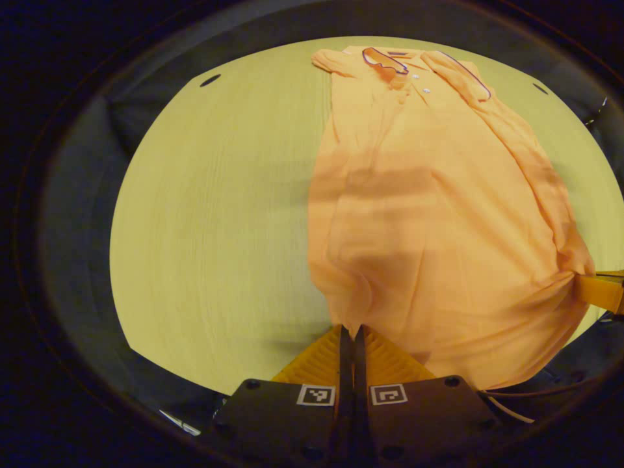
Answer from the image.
### Is the point at [392, 123] less than 24 cm out from the lens?
Yes

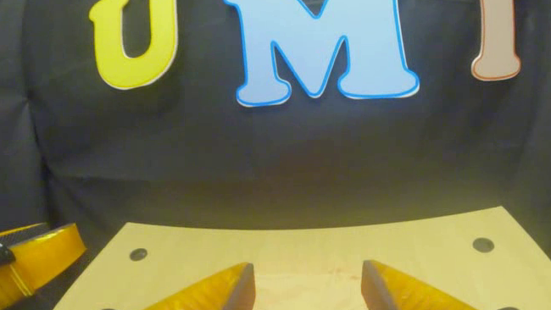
### Is the point at [452, 138] less than 90 cm out from the lens?
Yes

